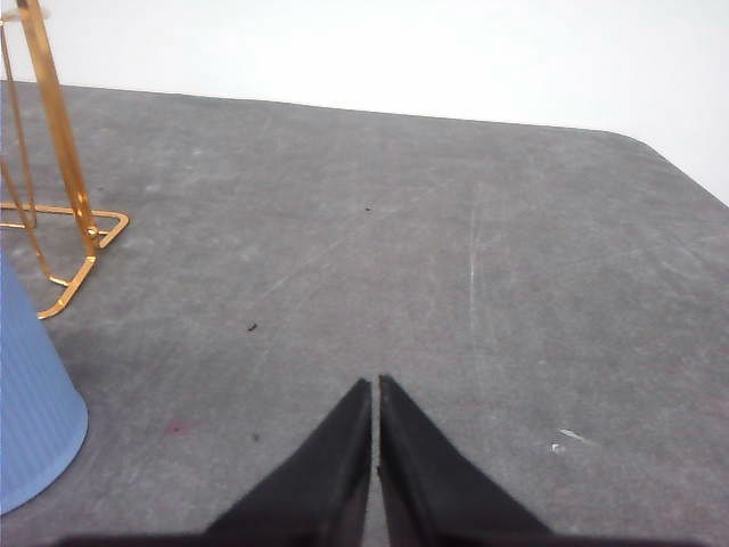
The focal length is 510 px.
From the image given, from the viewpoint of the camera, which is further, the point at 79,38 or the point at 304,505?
the point at 79,38

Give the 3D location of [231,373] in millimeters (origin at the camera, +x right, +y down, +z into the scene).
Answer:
(-77, 54, 277)

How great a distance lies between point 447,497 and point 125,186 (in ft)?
1.462

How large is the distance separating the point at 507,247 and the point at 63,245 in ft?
1.081

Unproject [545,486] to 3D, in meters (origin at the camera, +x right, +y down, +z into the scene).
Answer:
(0.078, 0.098, 0.237)

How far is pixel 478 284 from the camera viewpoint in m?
0.369

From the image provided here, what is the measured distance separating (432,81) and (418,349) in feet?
1.508

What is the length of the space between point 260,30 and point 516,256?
0.434m

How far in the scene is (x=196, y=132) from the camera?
56.3cm

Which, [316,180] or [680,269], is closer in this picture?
[680,269]

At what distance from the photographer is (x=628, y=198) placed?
0.523 metres

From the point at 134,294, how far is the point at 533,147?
490 millimetres

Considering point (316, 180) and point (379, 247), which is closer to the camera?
point (379, 247)

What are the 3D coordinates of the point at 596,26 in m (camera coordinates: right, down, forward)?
(0.268, -0.296, 0.626)

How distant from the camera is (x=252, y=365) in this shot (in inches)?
11.15

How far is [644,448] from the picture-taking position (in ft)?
0.854

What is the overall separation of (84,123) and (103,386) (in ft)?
1.310

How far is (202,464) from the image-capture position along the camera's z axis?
0.230 meters

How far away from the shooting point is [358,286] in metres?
0.354

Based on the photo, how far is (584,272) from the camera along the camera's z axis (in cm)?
39.6

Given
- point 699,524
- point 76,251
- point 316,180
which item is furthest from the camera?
point 316,180

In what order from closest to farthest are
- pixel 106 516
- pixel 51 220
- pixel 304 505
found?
pixel 304 505 < pixel 106 516 < pixel 51 220

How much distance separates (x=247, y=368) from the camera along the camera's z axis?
11.04 inches
